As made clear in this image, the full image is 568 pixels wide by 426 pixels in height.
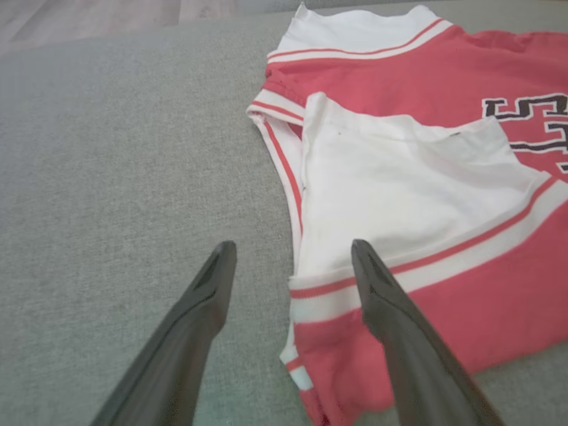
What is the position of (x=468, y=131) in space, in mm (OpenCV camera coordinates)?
(108, -48, 165)

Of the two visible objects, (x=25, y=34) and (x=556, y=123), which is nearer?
(x=556, y=123)

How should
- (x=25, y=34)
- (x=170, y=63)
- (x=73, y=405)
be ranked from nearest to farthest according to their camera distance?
(x=73, y=405)
(x=170, y=63)
(x=25, y=34)

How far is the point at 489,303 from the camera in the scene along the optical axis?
12.1 cm

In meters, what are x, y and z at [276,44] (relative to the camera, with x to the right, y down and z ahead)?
(-0.007, -0.152, 0.264)

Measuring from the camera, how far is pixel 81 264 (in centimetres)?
14.1

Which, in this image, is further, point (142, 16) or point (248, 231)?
point (142, 16)

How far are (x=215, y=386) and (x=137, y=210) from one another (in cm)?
9.8

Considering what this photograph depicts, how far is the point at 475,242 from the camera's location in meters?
0.133

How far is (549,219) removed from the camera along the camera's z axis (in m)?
0.137

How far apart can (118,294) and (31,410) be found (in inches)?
2.11

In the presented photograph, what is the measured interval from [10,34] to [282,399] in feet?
6.086

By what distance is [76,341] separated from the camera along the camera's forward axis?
122 millimetres

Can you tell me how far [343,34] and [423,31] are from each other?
0.067 m

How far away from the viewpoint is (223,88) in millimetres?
220

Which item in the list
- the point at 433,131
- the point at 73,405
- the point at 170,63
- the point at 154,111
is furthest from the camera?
the point at 170,63

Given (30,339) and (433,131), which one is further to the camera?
(433,131)

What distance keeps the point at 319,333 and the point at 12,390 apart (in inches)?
5.06

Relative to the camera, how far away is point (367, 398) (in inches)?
4.01

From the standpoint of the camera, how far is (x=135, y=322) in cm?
12.6

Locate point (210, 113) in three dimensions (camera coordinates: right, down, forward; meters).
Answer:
(-0.050, -0.068, 0.202)

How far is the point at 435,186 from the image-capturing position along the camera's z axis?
15.1 cm

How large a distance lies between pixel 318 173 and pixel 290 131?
0.141 ft
